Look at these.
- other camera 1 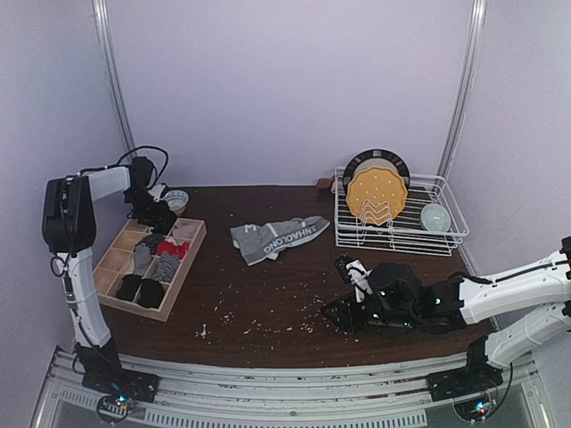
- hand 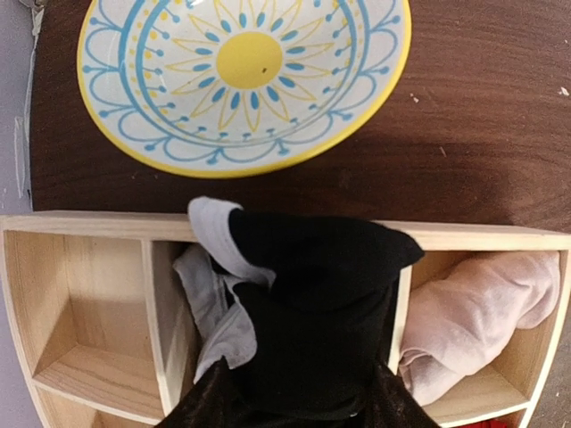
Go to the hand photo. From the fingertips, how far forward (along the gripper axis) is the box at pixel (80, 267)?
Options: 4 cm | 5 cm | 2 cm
5 cm
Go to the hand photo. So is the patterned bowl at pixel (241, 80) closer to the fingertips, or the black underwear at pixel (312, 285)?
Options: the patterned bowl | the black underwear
the black underwear
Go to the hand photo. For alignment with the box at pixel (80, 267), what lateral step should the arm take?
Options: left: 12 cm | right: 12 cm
left: 12 cm
